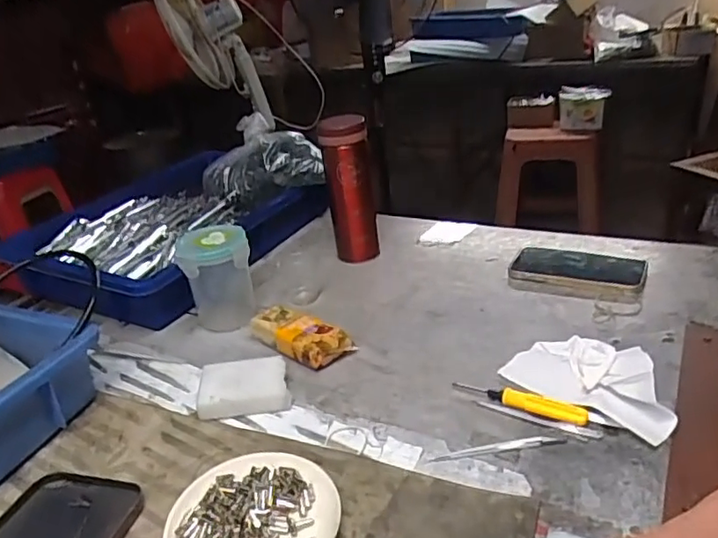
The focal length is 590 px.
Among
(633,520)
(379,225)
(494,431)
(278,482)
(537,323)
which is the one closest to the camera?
(633,520)

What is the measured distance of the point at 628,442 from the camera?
45.1cm

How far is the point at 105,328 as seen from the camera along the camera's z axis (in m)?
0.68

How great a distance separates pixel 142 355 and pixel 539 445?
41.1 cm

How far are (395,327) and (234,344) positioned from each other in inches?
6.98

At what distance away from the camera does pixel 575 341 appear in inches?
21.52

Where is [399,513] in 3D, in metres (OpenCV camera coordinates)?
(0.029, 0.174, 0.418)

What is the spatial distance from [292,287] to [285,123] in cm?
145.7

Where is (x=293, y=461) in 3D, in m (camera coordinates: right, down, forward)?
(-0.051, 0.149, 0.455)

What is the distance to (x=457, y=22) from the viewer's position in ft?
6.54

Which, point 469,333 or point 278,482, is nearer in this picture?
point 278,482

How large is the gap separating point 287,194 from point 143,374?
1.107 ft

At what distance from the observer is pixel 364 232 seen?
0.76 meters

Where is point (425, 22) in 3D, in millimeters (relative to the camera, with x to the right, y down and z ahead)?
(214, -795, 1895)

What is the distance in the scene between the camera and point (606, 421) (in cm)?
47.0

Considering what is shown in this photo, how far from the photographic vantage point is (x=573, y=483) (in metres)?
0.43

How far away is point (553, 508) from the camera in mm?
409

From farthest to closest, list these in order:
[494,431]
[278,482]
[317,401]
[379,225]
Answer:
[379,225]
[317,401]
[494,431]
[278,482]

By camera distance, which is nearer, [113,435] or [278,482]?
[278,482]

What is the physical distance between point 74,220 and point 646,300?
0.71m

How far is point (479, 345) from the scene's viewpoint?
0.59 m

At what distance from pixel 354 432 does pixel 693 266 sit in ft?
1.41
